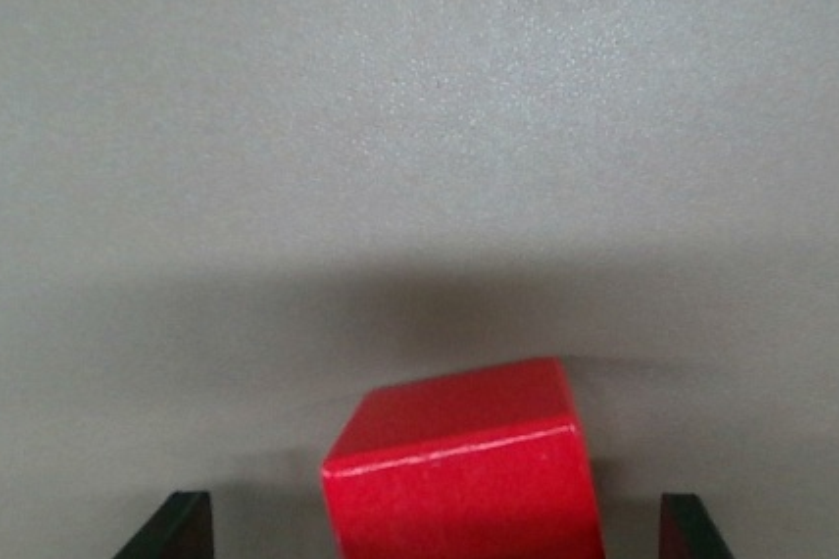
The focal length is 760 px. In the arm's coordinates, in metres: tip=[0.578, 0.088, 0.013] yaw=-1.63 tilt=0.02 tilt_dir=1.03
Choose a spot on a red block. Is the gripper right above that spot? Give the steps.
Red block: pixel (455, 475)
Going straight down, the gripper lands at: (438, 511)
Offset right in the picture ~ 0.005 m
Offset up in the picture ~ 0.018 m
Picture right, in the arm's axes = (cos(yaw), sin(yaw)) = (cos(-1.63), sin(-1.63)) = (-0.059, -0.998)
Picture up, in the arm's axes = (-sin(yaw), cos(yaw)) = (0.998, -0.059)
Move = offset right * picture right + offset up * picture up = 0.005 * (-0.059, -0.998) + 0.018 * (0.998, -0.059) = (0.018, -0.006) m
Goal = tip + move = (0.578, 0.088) + (0.018, -0.006) = (0.596, 0.082) m
Distance to move = sqrt(0.018**2 + (-0.006)**2) = 0.019 m
Lined up (within 0.02 m)? 0.019 < 0.02, so yes
